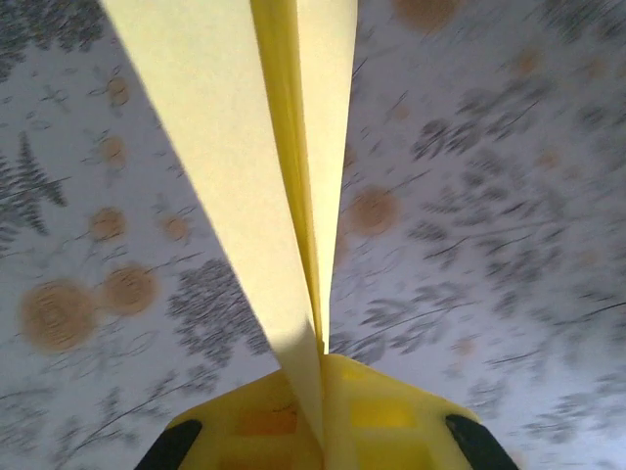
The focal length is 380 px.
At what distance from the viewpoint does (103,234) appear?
216 mm

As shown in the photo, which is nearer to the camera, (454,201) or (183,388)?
(183,388)

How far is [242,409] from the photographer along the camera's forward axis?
0.229 ft

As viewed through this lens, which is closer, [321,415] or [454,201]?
[321,415]

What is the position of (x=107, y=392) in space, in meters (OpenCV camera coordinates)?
(-0.117, 0.087, 0.210)

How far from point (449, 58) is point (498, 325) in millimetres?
170

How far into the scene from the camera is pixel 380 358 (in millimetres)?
223

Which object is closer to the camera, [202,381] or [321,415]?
[321,415]

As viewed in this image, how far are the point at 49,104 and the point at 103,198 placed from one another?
0.064 meters

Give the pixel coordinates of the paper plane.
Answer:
(285, 196)

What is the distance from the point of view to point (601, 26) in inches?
9.85

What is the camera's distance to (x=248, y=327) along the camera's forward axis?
0.219m

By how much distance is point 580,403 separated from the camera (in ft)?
0.758

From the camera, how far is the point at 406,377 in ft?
0.734

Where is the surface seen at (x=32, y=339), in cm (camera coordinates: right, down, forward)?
(-15.7, 5.7, 20.9)

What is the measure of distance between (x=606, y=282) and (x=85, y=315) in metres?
0.315

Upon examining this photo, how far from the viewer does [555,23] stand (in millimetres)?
248

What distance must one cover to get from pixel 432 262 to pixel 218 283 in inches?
5.02
